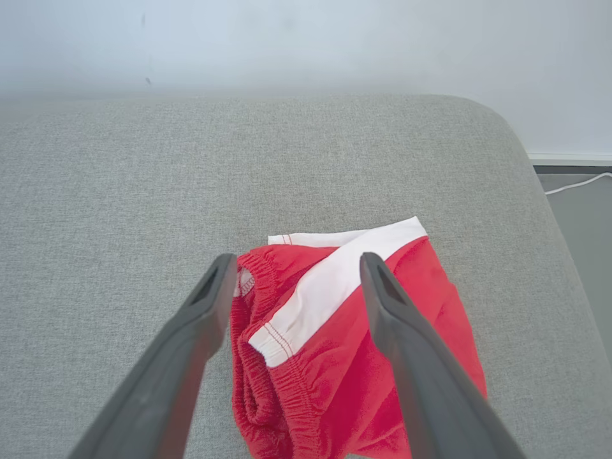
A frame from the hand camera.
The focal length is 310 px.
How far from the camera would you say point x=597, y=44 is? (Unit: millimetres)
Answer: Approx. 409 millimetres.
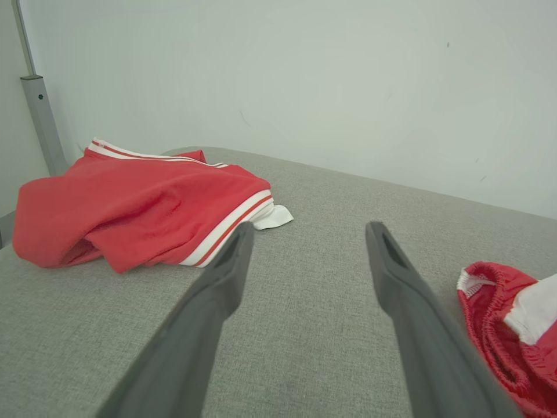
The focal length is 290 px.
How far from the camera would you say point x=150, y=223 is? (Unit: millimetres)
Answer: Approx. 253 millimetres.
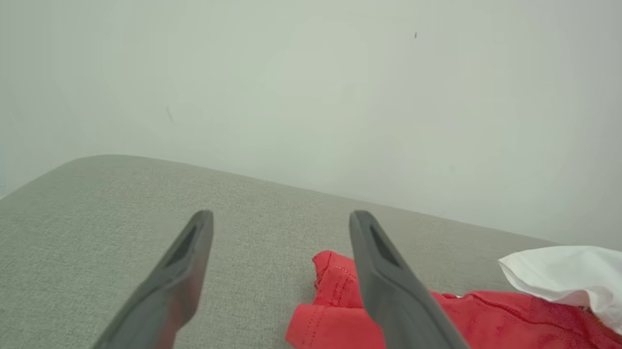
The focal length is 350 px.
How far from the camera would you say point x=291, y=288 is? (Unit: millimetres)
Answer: Approx. 282 millimetres.
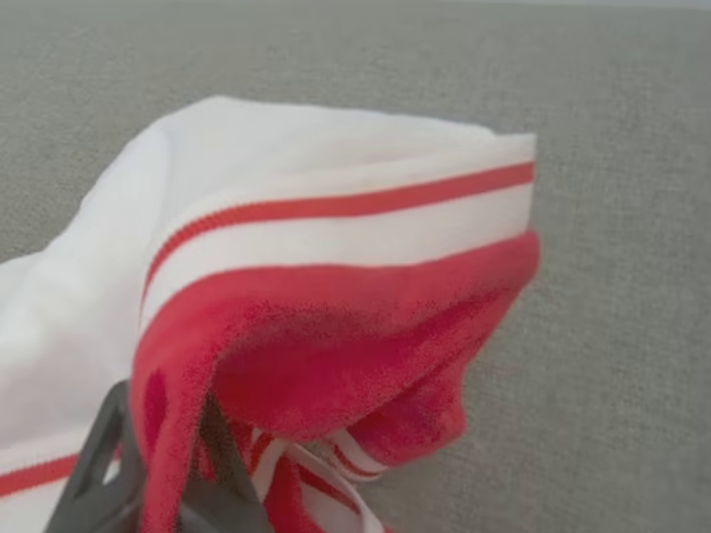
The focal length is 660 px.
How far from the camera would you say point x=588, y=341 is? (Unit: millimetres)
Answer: Approx. 197 millimetres.
